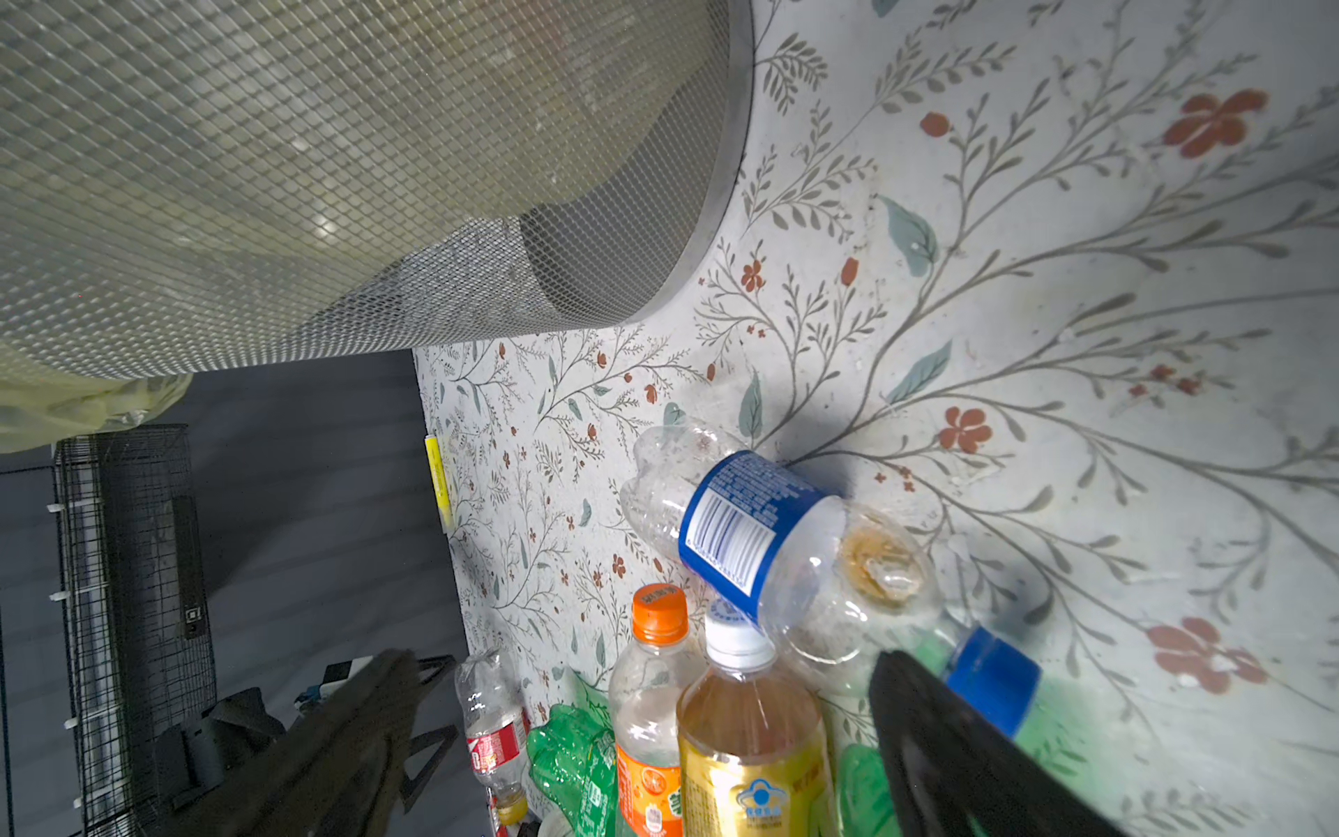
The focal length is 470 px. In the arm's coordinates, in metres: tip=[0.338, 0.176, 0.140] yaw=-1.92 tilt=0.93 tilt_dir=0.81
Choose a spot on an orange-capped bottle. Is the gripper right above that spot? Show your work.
Orange-capped bottle: at (662, 664)
Spot straight below the gripper: (905, 534)
Error right in the picture ≈ -0.107 m
Error up in the picture ≈ -0.095 m
Picture right, in the arm's axes = (cos(yaw), sin(yaw)) = (cos(-1.92), sin(-1.92)) = (-0.342, -0.940)
Picture up, in the arm's axes = (-sin(yaw), cos(yaw)) = (0.940, -0.342)
Move = error right · picture right + error up · picture up = -0.107 · (-0.342, -0.940) + (-0.095) · (0.940, -0.342) = (-0.053, 0.133) m
New position = tip + move = (0.338, 0.176) + (-0.053, 0.133) = (0.285, 0.309) m
Distance to move = √((-0.053)² + 0.133²) = 0.143 m
Lined up (within 0.02 m)? 0.143 ≥ 0.02, so no
